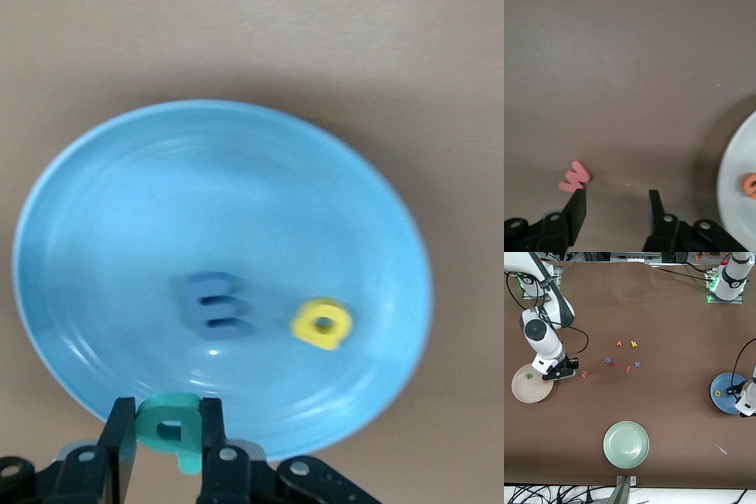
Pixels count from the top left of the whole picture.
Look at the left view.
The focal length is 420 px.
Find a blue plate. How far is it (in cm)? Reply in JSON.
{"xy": [167, 196], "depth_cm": 19.9}
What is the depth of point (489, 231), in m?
0.186
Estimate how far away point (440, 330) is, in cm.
21.1
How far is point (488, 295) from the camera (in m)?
0.199
